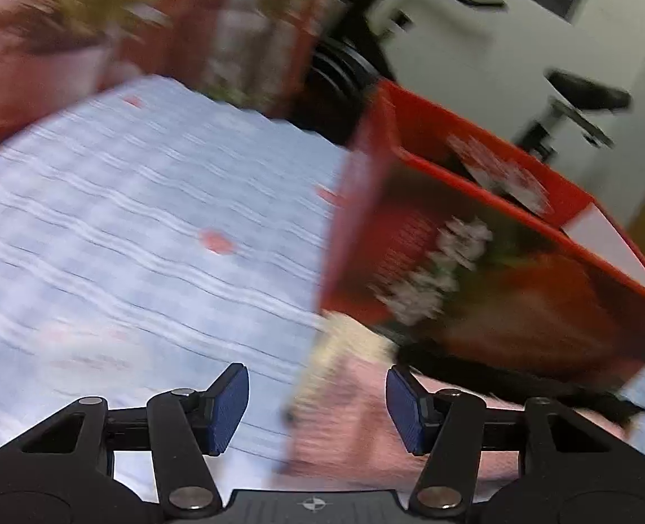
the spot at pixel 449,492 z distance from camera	0.059 metres.
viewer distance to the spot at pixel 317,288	0.313 metres.
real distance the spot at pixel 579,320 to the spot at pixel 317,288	0.201 metres.
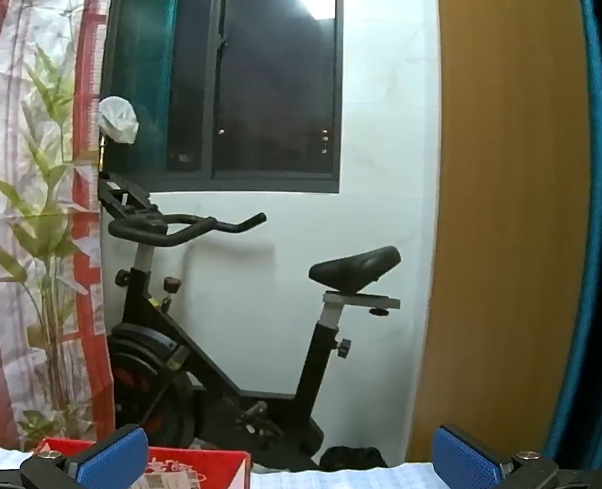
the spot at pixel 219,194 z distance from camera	1.516 metres.
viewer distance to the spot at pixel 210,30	1.618 metres.
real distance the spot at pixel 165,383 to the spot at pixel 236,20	1.395 metres.
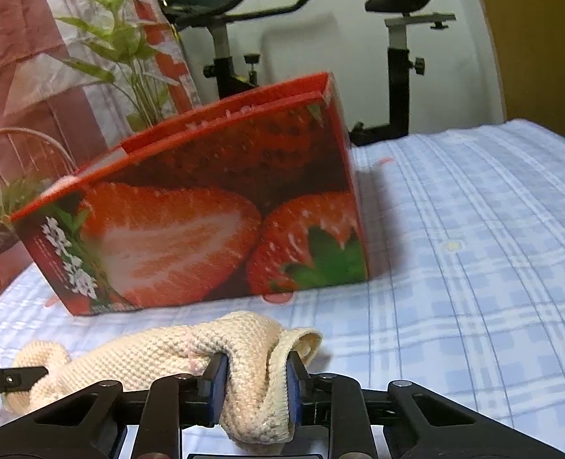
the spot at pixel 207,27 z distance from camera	1.022 metres.
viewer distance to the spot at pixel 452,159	0.372 metres.
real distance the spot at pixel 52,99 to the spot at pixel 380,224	0.789 metres.
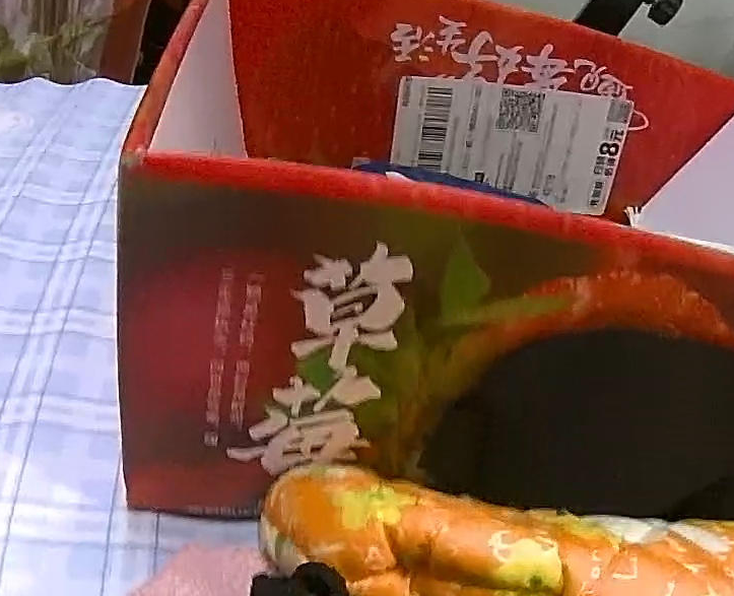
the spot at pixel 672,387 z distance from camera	0.207 metres.
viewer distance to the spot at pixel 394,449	0.229 metres.
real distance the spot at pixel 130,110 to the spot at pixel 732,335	0.408 metres.
